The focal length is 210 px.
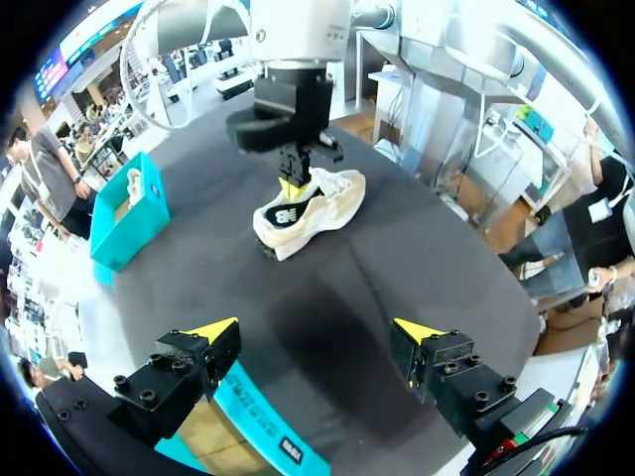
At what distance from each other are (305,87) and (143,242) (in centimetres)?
65.7

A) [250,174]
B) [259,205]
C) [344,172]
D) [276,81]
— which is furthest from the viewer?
[250,174]

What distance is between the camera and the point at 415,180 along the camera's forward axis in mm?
533

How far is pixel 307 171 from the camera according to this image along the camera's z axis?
0.261 m

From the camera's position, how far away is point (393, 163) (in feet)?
1.867

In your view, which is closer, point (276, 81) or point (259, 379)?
point (276, 81)

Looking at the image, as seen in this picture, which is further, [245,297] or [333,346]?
[245,297]

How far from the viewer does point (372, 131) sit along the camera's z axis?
179.8 cm

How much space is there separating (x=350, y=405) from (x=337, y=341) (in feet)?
0.455

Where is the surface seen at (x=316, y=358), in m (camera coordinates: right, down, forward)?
(0.001, 0.223, 0.362)

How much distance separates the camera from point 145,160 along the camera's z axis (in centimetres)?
54.3

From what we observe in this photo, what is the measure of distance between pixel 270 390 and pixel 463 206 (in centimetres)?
177.0

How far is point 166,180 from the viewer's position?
63.8 centimetres

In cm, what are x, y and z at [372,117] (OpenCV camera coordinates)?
(60.7, -133.5, 189.5)

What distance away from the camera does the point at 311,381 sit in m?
0.341

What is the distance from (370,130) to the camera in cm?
181.2

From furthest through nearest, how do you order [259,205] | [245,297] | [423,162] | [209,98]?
[209,98] → [423,162] → [259,205] → [245,297]

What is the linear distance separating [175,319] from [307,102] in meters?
0.524

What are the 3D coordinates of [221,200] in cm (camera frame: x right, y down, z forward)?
(-27.0, -12.1, 55.5)

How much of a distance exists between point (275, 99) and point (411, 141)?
78.5 cm

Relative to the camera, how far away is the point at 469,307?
368 mm

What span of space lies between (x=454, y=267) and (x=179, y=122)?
3844 mm

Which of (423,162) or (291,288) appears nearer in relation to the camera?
(291,288)
